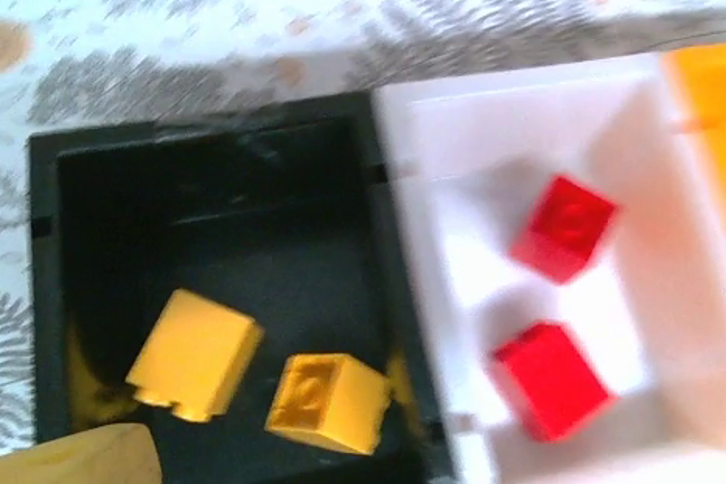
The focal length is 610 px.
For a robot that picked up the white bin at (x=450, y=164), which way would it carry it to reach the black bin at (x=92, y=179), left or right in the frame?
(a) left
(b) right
(a) left
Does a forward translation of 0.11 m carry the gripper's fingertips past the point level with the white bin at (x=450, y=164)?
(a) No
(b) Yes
(a) No
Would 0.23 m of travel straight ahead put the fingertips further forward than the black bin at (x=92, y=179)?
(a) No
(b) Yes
(b) Yes
